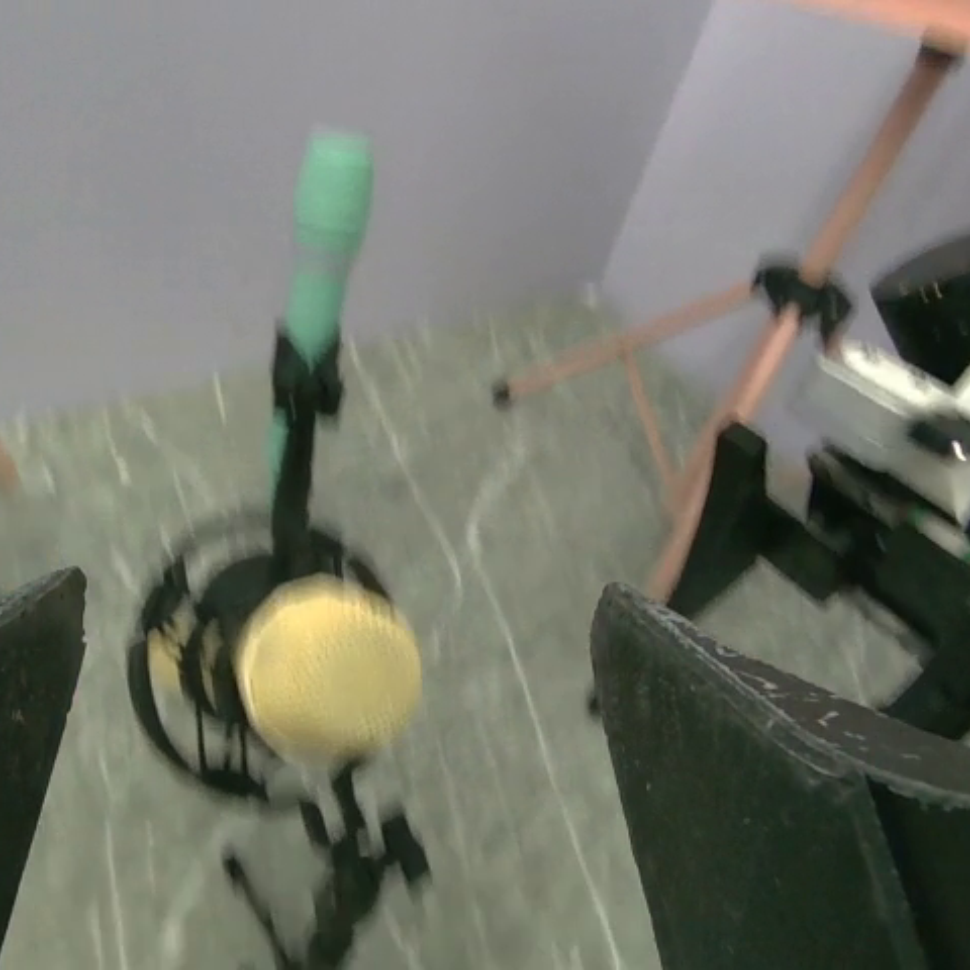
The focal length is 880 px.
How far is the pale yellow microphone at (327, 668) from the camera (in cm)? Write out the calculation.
Physical size ≈ 5.4 cm
Opposite edges: (233, 668), (421, 668)
Size in pixels = 421 − 233 = 188 px
Distance from the camera = focal length × physical size ÷ size in pixels = 880 × 5.4 ÷ 188 = 25.3 cm
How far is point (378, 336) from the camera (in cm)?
91.8
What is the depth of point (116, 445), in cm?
74.1
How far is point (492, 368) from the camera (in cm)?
91.4
